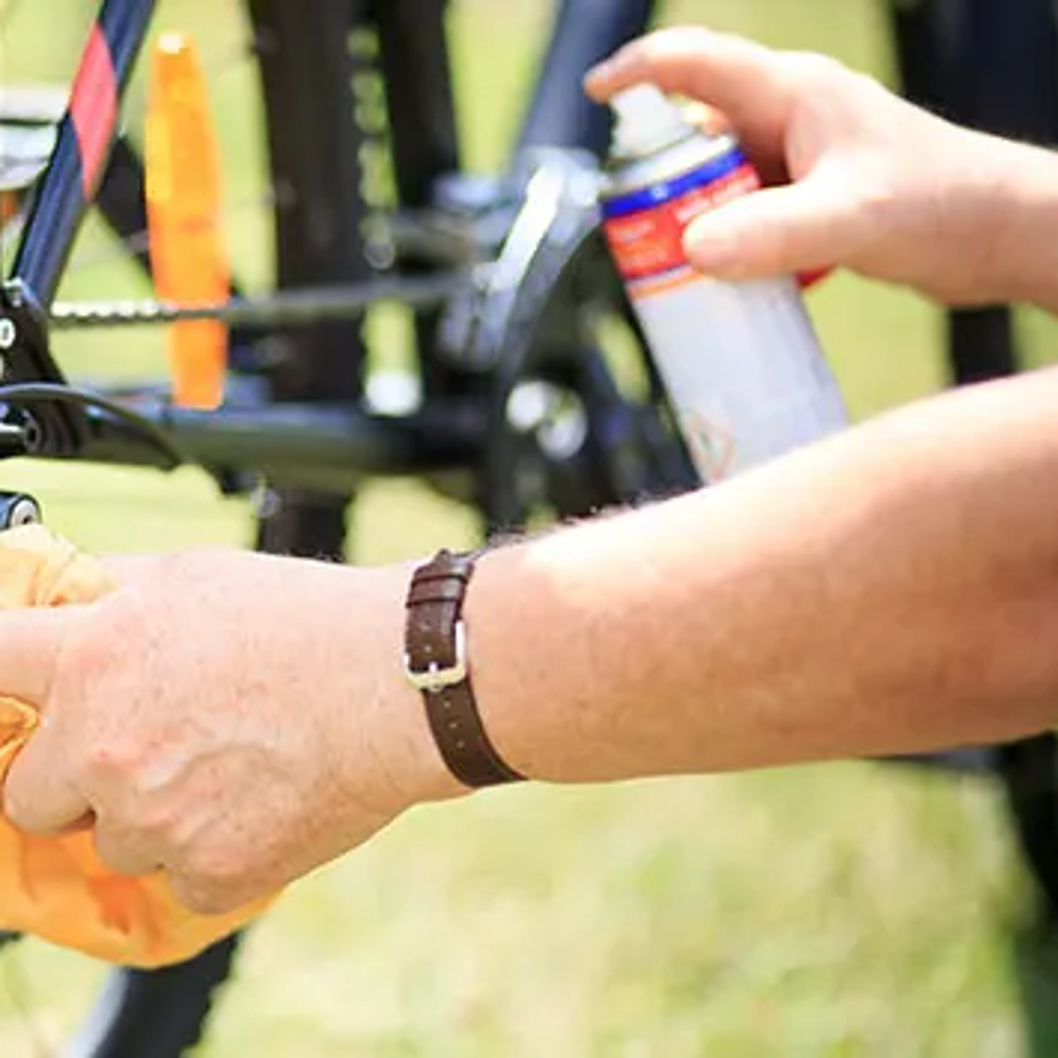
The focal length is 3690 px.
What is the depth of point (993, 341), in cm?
196.3
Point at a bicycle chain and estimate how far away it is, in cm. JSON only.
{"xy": [266, 305], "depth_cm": 158.7}
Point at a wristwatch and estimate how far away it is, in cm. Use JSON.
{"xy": [448, 669], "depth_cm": 115.3}
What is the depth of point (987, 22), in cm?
189.5
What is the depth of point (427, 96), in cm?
185.1
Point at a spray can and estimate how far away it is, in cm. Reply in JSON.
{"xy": [701, 317], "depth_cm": 141.2}
